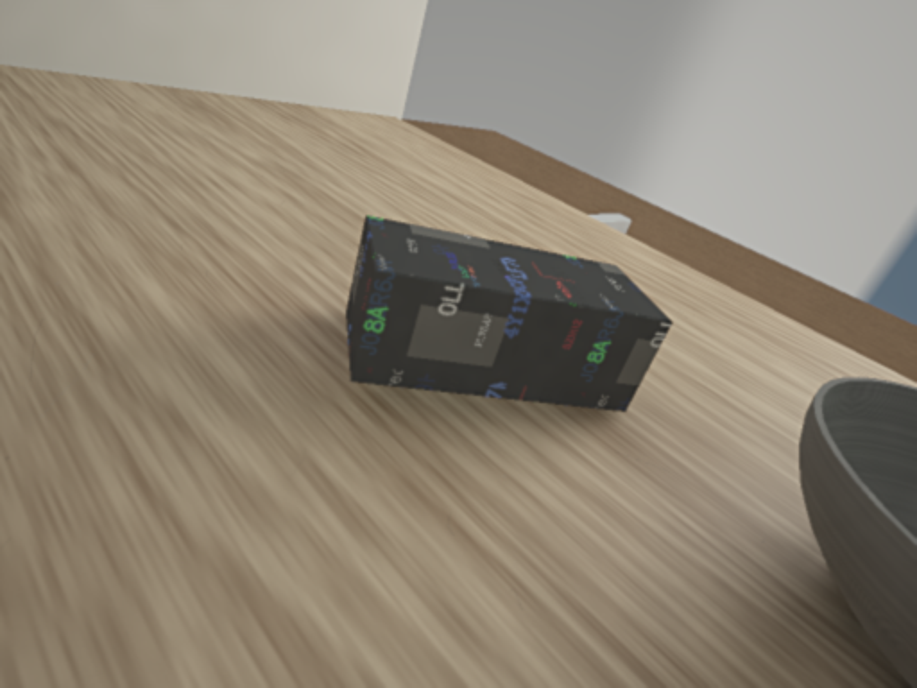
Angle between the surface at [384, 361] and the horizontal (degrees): 90
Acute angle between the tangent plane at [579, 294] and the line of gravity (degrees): 90
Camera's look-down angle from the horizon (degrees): 29
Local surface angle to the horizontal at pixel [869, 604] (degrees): 51
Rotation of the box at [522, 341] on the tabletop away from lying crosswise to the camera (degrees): 12
